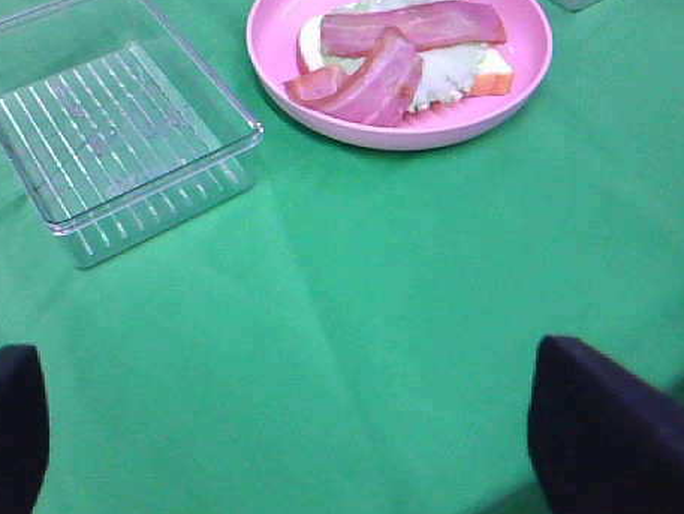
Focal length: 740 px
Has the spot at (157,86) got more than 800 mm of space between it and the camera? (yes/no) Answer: No
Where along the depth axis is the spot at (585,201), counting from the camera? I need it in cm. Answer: Roughly 46.4 cm from the viewpoint.
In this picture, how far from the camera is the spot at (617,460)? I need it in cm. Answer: Roughly 10.0 cm from the viewpoint.
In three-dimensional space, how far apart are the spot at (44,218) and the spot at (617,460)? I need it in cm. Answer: 34.4 cm or so.
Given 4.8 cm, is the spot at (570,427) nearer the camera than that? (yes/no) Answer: No
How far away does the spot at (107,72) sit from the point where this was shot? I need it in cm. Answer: About 51.6 cm.
